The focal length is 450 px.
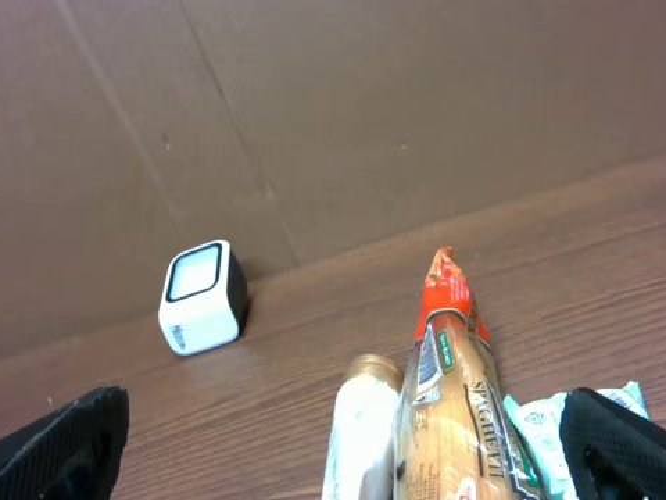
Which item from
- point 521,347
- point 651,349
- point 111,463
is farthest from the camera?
point 521,347

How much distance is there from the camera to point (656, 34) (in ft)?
1.662

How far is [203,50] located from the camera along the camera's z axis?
562 mm

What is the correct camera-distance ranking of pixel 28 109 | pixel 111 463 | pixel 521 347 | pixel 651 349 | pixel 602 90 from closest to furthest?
pixel 111 463, pixel 651 349, pixel 521 347, pixel 602 90, pixel 28 109

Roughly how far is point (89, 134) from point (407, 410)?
1.874 feet

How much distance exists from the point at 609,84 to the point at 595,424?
58.6 cm

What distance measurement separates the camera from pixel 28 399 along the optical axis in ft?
1.988

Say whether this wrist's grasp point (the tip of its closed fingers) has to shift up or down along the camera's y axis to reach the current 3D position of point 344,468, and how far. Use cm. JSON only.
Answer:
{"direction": "down", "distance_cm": 9.0}

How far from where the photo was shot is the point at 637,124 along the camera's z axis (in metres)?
0.551

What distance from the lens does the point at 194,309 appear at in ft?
1.730

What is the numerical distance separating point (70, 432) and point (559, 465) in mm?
239

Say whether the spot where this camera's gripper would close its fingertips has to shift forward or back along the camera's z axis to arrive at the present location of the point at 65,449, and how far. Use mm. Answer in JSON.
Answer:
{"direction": "back", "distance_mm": 19}

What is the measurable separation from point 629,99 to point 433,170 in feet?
0.819

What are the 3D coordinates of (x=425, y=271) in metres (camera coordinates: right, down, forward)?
(0.107, 0.025, 0.519)

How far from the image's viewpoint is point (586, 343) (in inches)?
13.22

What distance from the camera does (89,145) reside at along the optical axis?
63.0cm

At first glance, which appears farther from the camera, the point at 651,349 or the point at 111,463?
the point at 651,349

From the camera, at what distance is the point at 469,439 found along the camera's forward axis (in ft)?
0.796

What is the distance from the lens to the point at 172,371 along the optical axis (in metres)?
0.532

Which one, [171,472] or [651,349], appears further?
[171,472]

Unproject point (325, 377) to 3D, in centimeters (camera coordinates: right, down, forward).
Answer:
(-0.7, 11.8, 41.9)

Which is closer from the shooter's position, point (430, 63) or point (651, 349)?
point (651, 349)

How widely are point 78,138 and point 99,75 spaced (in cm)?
9.5

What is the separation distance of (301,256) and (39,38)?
44.1 centimetres

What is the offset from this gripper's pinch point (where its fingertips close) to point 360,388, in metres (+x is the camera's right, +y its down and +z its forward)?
(0.018, 0.064, 0.225)

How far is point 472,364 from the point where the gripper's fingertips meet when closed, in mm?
209

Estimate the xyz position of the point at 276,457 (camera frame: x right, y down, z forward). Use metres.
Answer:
(-0.044, 0.162, 0.352)
